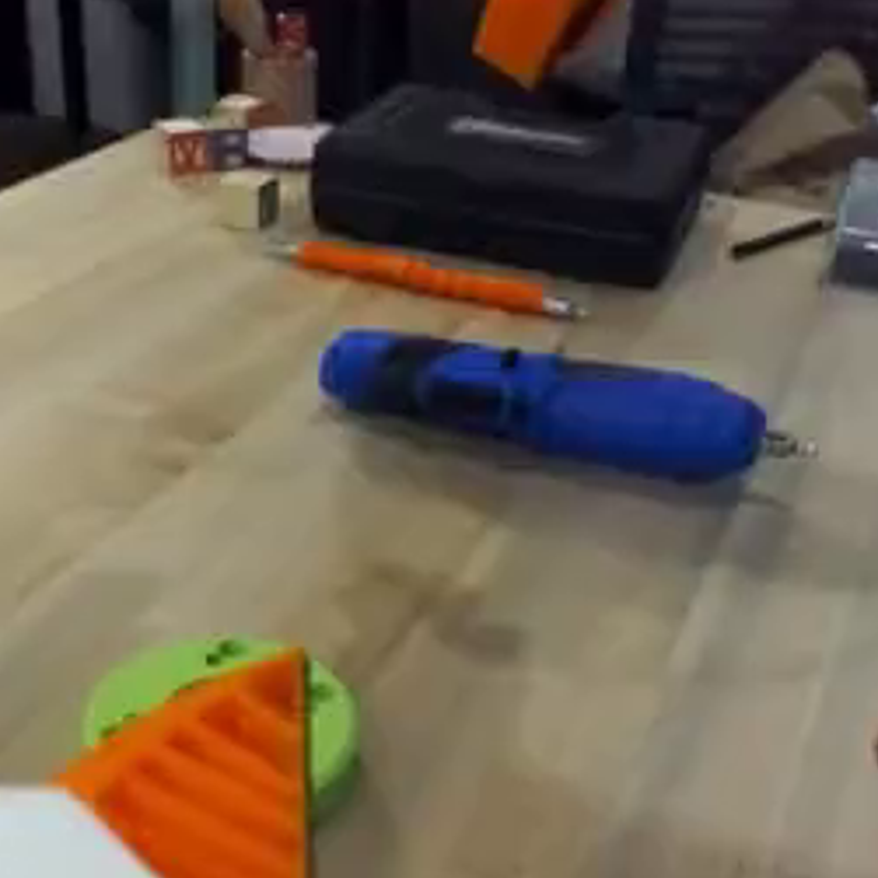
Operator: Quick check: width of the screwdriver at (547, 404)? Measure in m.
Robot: 0.045 meters
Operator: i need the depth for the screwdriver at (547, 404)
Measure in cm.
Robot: 58.0 centimeters
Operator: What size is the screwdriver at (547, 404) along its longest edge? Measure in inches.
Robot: 8.2 inches
